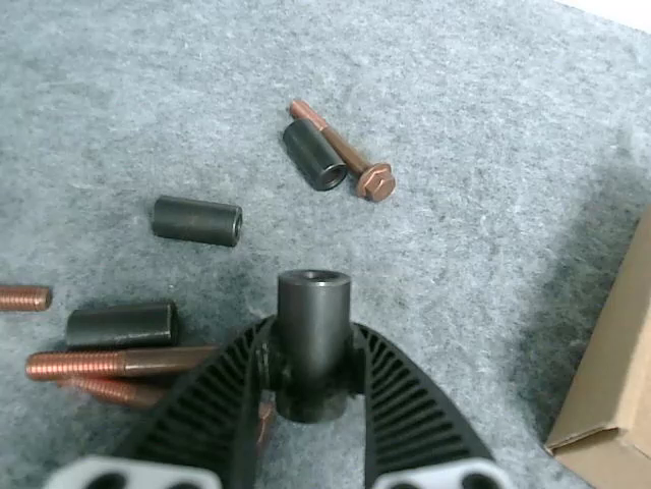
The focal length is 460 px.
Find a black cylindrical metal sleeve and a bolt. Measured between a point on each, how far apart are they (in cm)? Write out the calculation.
Black cylindrical metal sleeve: pixel (186, 219), depth ≈ 18.2 cm
Bolt: pixel (376, 183), depth ≈ 20.7 cm
Offset in the image plane ≈ 8.0 cm
Depth offset = 20.7 - 18.2 = 2.5 cm
Total distance = √(offset in the image plane² + depth offset²) = √(8.0² + 2.5²) = 8.4 cm
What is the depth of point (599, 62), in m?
0.311
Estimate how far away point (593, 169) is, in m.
0.251
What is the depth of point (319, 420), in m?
0.115
